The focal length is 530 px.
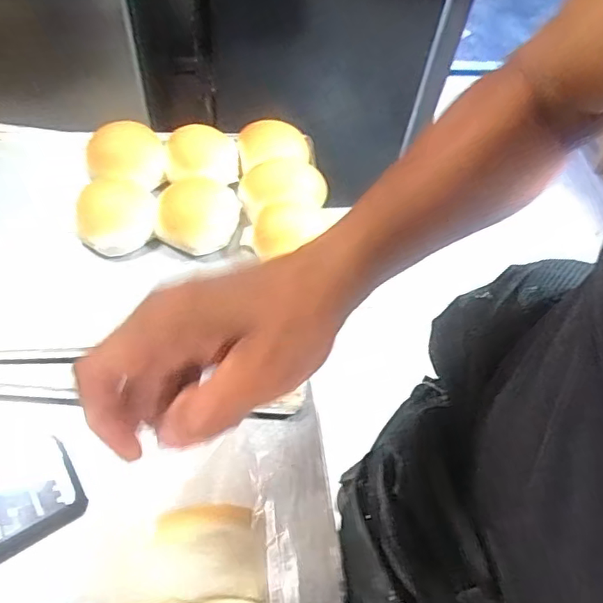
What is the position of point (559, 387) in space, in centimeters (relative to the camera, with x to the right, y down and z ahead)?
(12.9, 4.3, 26.4)

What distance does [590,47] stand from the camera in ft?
0.84

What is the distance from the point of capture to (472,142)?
0.30 metres

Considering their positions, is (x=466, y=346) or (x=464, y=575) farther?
(x=466, y=346)

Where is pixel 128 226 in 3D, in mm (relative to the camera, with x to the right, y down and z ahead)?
(-200, -87, 612)

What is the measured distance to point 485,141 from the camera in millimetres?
302

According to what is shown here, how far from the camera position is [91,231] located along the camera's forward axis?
581 millimetres

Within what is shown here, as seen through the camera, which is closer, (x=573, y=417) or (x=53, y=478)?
(x=573, y=417)

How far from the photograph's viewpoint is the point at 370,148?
175.7 centimetres

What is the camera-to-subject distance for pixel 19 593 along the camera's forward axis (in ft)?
1.39

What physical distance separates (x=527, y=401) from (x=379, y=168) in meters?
1.61

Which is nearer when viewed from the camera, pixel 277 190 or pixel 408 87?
pixel 277 190

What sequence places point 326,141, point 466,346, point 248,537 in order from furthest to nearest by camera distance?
point 326,141 > point 466,346 > point 248,537

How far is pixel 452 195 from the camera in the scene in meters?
0.29

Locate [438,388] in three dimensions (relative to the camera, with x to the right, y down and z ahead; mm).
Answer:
(104, 66, 403)

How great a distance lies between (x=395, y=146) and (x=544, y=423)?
64.93 inches

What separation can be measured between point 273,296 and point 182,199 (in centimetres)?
42.0

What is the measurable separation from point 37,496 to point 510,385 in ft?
1.31

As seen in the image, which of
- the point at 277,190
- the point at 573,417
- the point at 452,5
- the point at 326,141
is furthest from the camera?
the point at 326,141

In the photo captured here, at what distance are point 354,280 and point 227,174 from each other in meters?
0.53

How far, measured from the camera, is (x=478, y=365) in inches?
14.71

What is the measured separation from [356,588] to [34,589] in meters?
0.26

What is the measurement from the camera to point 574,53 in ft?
0.88
